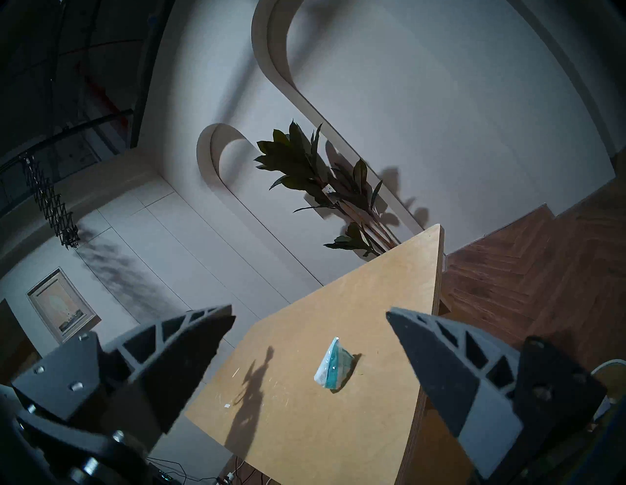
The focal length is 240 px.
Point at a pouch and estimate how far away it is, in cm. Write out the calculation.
Pixel: (333, 369)
Edge pixels: (325, 388), (345, 349)
Size in the image = √((345 − 325)² + (388 − 349)²) = 44 px
Real size ≈ 7.4 cm
Depth = focal length × real size / size in the image = 240 × 7.4 / 44 = 40.4 cm
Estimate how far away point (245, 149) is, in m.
2.143
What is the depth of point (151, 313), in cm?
193.3
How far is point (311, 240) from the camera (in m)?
2.375
